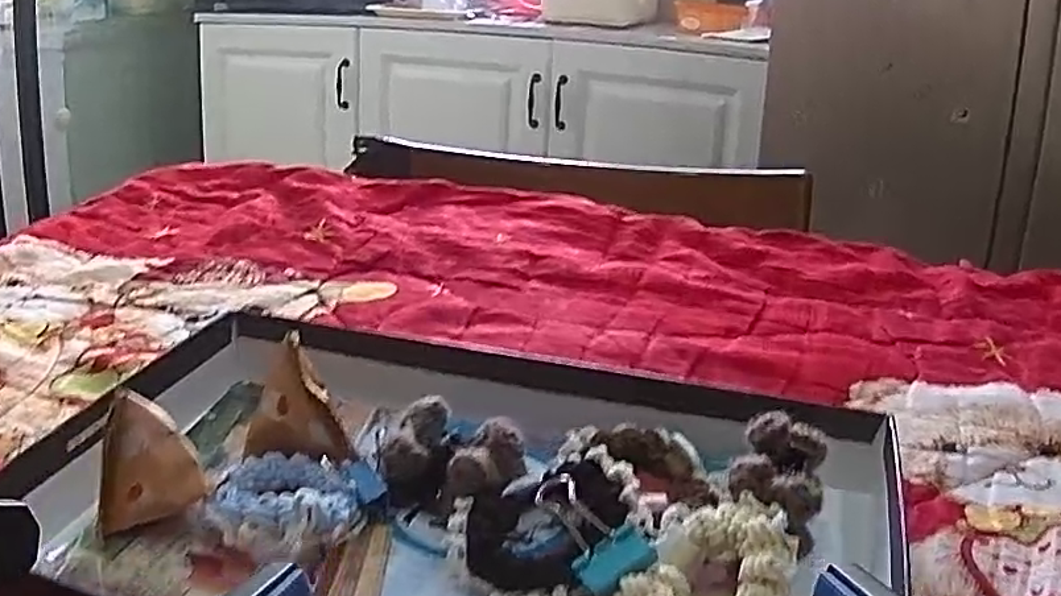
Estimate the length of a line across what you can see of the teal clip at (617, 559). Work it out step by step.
Real span ≈ 3.0 cm
Endpoints: (581, 587), (650, 534)
Apparent span = √((650 - 581)² + (587 - 534)²) = 87 px
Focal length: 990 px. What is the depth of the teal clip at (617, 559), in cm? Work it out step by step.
Depth = focal length × real span / apparent span = 990 × 3.0 / 87 = 34.1 cm
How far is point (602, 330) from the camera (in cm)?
57.3
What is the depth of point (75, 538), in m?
0.343
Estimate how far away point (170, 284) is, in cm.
60.6
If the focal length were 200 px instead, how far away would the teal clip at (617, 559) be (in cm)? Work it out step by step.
Depth = focal length × real span / apparent span = 200 × 3.0 / 87 = 6.9 cm
